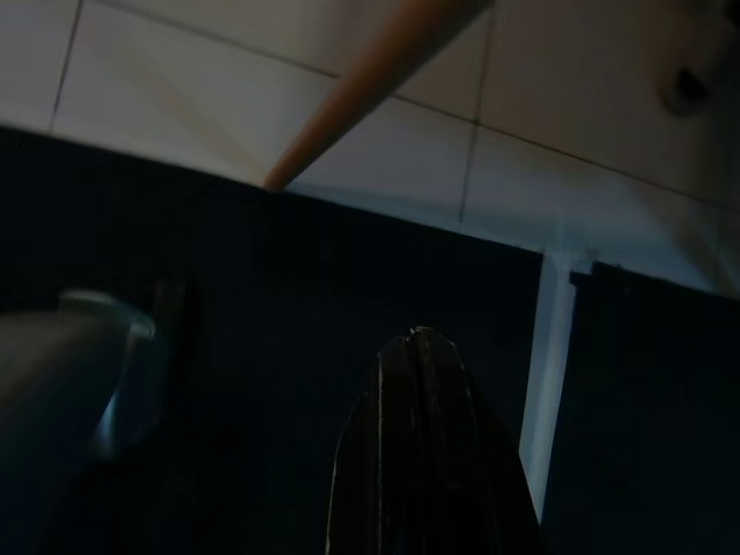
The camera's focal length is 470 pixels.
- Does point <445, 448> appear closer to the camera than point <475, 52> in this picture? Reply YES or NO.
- YES
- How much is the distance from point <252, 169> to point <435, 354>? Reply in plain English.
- They're about 0.633m apart.
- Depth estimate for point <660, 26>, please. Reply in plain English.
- Close to 0.914m.
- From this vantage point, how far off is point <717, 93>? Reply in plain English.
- The camera is 0.899m from point <717, 93>.
